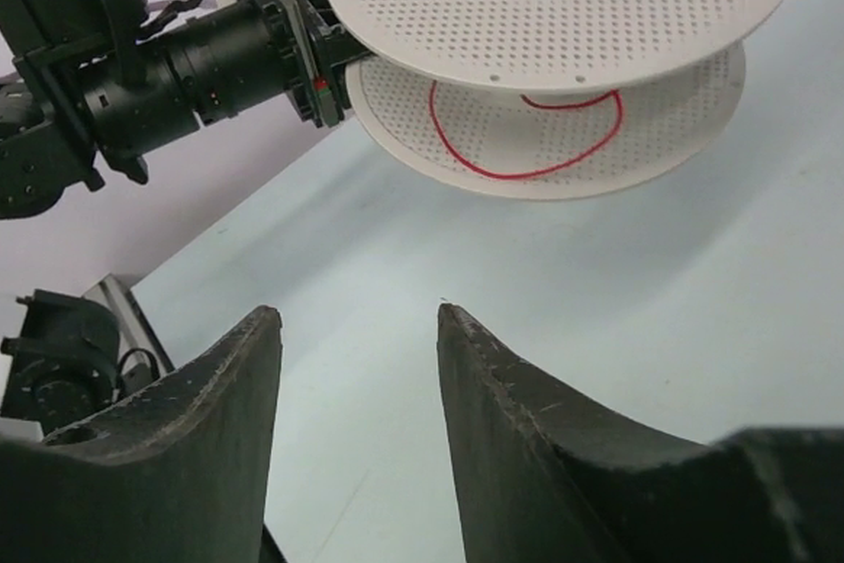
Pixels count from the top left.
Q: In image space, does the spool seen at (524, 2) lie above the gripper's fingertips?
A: yes
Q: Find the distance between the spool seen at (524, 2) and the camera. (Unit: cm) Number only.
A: 25.2
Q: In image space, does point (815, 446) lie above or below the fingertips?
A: below
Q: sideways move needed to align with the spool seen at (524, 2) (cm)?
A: 6.7 right
